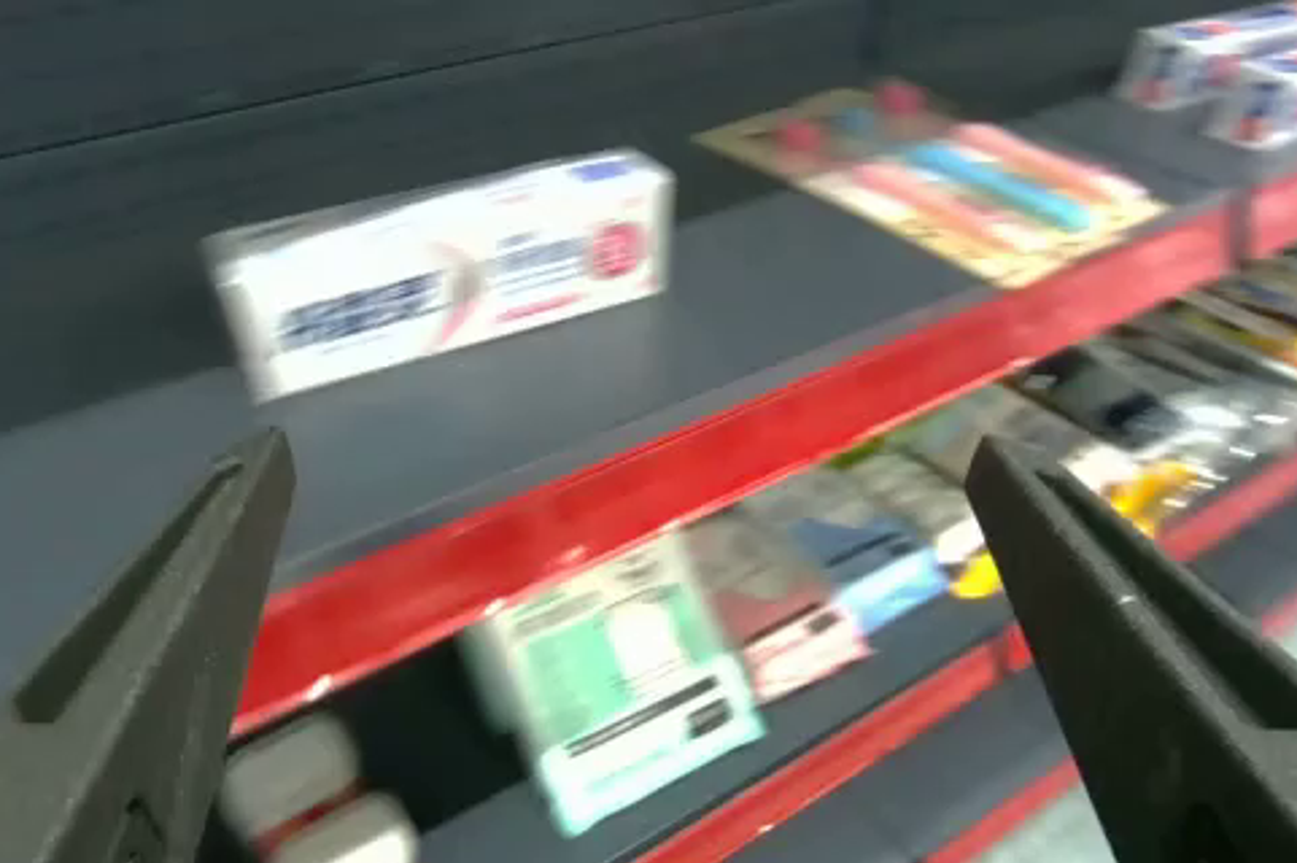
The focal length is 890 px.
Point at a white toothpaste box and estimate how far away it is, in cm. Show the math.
Position in the image: (370, 284)
Edge pixels: (230, 319), (670, 202)
Apparent span = sqrt((670 - 230)^2 + (319 - 202)^2) = 455 px
Physical span: about 20.1 cm
Depth = focal length * physical span / apparent span = 890 * 20.1 / 455 = 39.3 cm
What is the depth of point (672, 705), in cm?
68.9
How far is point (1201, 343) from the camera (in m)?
1.06
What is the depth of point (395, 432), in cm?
36.4
